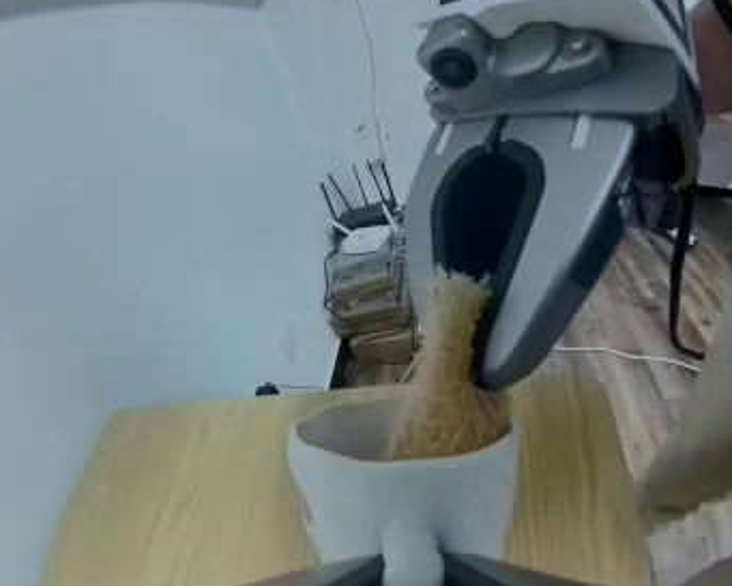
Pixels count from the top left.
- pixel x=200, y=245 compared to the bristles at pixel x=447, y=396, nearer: The bristles at pixel x=447, y=396.
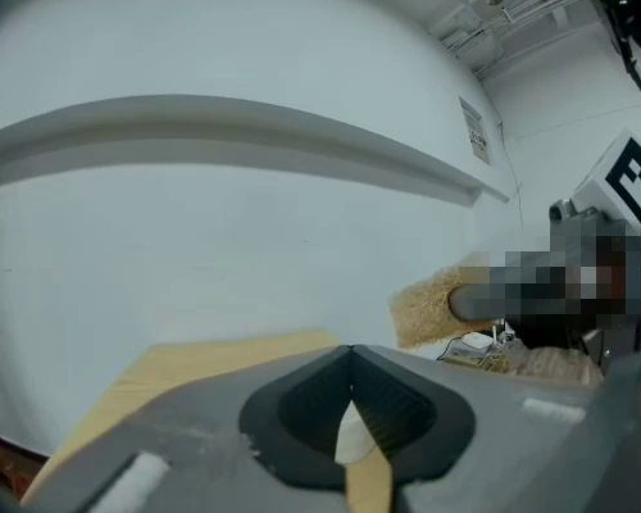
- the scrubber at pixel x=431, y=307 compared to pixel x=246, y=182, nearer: The scrubber at pixel x=431, y=307.
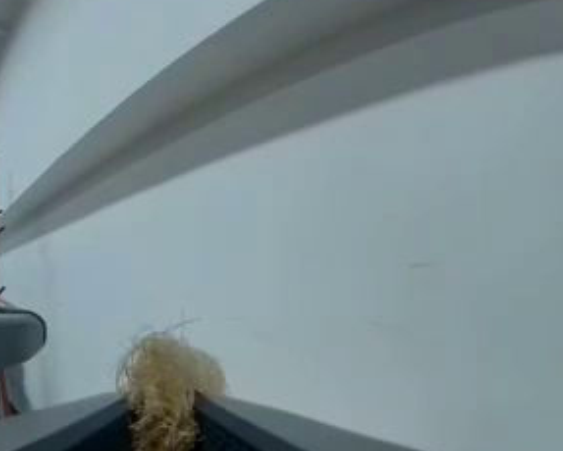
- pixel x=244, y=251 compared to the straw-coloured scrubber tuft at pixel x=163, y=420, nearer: The straw-coloured scrubber tuft at pixel x=163, y=420.
